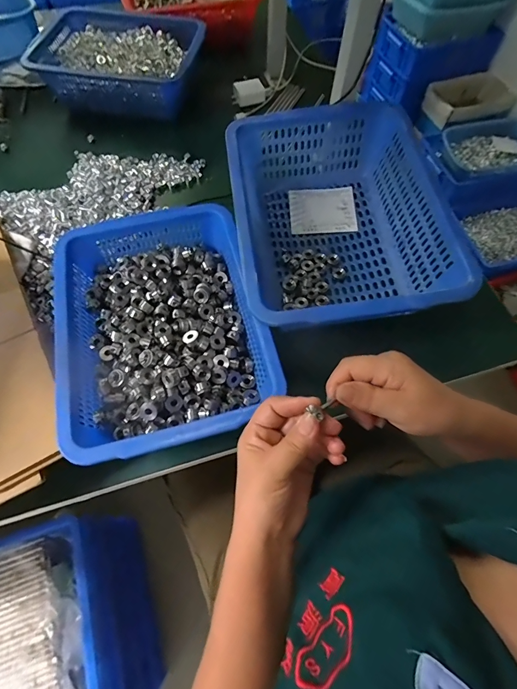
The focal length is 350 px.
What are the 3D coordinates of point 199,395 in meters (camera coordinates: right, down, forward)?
(-0.067, 0.057, 0.397)

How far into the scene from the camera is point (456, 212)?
1374 mm

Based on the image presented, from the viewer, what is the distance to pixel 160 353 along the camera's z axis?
408 millimetres

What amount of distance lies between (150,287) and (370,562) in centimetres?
36.6

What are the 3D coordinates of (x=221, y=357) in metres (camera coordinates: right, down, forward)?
(-0.045, 0.016, 0.415)

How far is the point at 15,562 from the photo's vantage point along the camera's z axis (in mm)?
653

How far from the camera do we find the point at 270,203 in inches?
23.78

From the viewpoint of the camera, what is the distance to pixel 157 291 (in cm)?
43.3

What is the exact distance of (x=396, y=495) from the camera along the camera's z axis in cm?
29.1

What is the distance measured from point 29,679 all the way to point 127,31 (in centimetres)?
124.2

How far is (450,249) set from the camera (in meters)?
0.428

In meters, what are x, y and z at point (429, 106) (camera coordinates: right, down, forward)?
(0.793, -1.104, 1.603)

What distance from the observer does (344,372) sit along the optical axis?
12.24 inches

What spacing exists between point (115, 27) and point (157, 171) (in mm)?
390

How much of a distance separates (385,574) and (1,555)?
0.744m

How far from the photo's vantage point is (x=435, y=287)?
1.503ft

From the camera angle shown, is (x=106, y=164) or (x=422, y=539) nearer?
(x=422, y=539)

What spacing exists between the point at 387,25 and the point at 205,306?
197.7cm

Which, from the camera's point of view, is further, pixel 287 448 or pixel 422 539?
pixel 287 448

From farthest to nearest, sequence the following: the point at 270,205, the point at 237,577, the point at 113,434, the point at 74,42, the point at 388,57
the point at 388,57 > the point at 74,42 > the point at 270,205 > the point at 113,434 > the point at 237,577

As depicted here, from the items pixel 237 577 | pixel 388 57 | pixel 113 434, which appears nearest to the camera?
pixel 237 577

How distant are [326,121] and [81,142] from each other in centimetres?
48.4
